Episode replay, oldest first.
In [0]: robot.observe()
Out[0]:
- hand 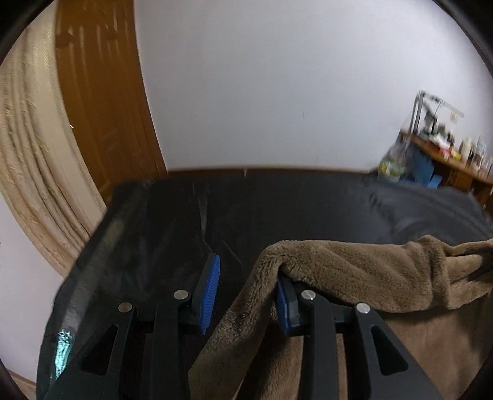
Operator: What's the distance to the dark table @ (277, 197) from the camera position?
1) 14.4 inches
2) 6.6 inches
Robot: 1
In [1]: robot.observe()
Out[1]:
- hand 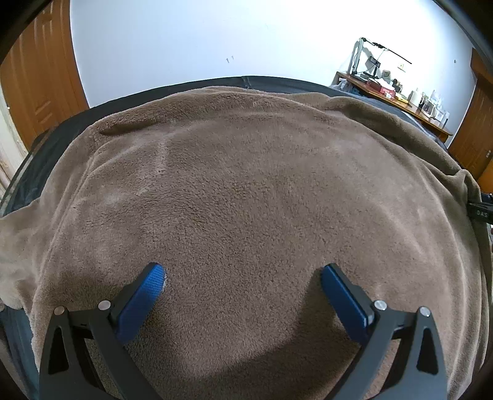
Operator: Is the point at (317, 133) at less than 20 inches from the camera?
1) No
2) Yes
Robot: 2
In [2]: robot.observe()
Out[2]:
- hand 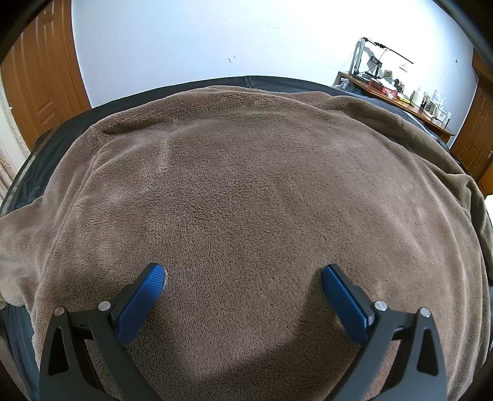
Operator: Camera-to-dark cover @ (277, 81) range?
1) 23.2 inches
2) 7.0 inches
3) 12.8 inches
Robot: 3
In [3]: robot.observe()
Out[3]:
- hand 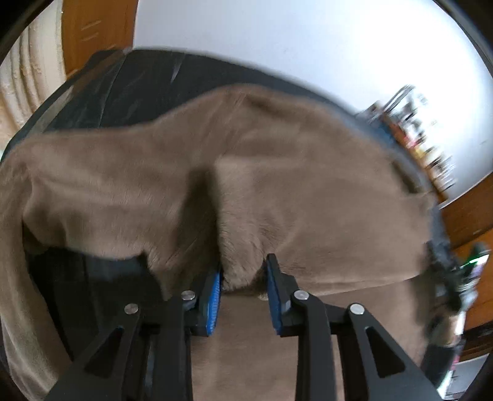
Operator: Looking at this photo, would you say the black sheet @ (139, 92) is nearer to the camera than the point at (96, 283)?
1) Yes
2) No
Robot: 2
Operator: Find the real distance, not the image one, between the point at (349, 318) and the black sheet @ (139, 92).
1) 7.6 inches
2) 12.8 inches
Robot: 2
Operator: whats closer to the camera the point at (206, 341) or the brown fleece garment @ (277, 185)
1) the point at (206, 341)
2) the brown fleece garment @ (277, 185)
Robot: 1
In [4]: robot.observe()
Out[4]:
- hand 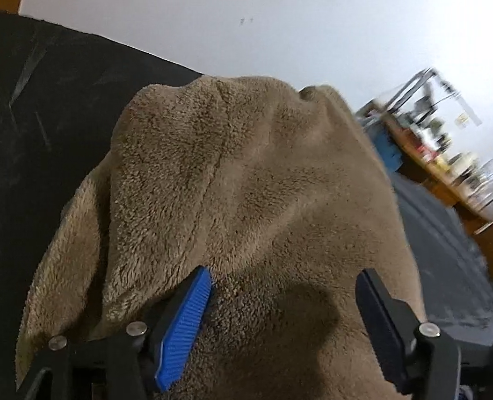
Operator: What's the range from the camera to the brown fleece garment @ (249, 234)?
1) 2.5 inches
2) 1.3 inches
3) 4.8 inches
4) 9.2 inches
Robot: 3
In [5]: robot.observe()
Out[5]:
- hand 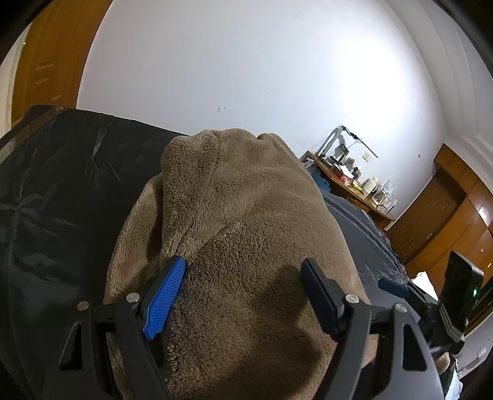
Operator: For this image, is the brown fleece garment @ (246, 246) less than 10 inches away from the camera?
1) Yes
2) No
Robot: 1
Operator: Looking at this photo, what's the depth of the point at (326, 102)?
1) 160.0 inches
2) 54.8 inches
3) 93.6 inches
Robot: 2
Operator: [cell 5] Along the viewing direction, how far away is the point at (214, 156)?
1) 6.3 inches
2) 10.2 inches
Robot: 1
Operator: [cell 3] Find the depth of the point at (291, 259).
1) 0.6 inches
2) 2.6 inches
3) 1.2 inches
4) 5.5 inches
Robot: 4
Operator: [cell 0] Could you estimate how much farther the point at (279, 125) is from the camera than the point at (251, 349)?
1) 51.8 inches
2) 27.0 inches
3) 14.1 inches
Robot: 1
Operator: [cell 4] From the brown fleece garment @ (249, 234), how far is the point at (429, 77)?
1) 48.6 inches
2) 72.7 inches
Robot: 2
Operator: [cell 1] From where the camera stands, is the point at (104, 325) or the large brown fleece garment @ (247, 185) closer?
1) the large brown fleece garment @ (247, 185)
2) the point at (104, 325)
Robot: 2
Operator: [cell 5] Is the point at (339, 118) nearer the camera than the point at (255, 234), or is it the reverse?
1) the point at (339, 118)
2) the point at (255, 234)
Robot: 2
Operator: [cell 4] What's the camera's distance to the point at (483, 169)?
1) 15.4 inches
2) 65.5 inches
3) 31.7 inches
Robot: 2
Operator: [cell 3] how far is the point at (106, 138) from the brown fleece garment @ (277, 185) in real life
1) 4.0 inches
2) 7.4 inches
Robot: 2
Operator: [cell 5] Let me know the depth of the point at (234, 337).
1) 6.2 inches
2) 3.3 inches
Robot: 2
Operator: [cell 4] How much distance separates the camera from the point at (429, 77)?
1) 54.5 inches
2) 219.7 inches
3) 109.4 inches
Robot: 1
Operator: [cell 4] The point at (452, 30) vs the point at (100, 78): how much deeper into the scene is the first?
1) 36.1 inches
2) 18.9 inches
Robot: 1
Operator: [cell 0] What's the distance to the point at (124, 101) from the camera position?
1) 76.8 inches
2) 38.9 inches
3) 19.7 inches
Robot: 2
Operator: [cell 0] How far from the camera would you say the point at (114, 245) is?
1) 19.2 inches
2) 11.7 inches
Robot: 2
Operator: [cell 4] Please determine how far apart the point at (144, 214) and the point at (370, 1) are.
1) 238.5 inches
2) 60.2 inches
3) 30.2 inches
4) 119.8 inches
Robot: 2
